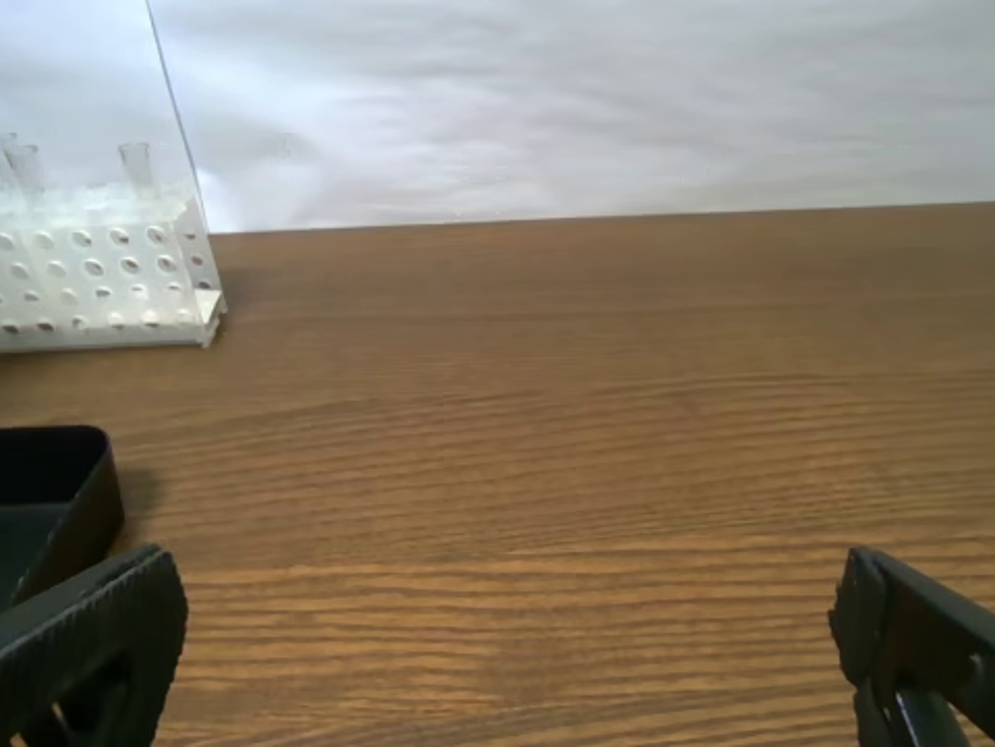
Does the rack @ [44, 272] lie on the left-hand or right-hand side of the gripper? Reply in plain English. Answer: To bring the tool in line with the rack @ [44, 272], nudge it left.
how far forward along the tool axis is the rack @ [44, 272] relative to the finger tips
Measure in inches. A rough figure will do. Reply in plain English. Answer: The approach-axis offset between the TCP and the rack @ [44, 272] is 12 in.
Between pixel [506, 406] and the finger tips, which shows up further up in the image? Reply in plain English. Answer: In the image, pixel [506, 406] appears further up.
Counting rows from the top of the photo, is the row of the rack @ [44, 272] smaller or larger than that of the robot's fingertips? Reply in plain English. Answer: The row number is smaller for the rack @ [44, 272].
